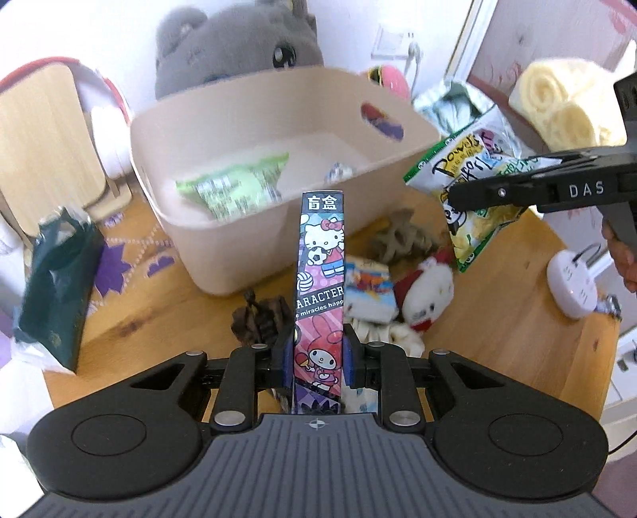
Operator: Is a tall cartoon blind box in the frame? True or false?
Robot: True
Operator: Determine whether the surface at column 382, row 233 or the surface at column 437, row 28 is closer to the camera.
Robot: It's the surface at column 382, row 233.
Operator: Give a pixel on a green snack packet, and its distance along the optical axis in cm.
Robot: column 235, row 187, 26.2 centimeters
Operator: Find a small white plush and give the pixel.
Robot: column 428, row 294
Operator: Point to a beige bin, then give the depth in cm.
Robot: column 223, row 243, 20.0 centimeters
